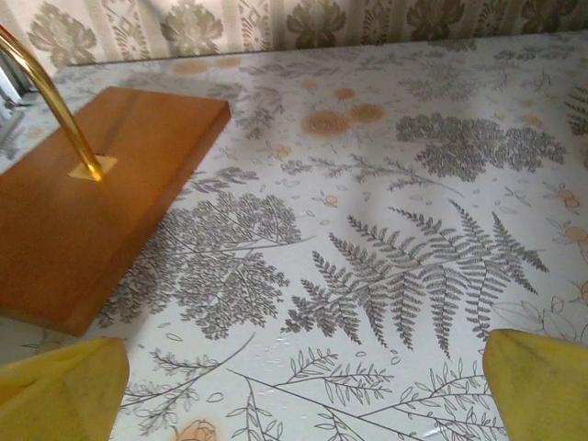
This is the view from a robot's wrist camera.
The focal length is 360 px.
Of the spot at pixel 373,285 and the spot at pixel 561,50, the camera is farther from the spot at pixel 561,50.
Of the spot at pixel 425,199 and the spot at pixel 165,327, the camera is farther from the spot at pixel 425,199.
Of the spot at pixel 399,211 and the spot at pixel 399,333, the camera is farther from the spot at pixel 399,211.
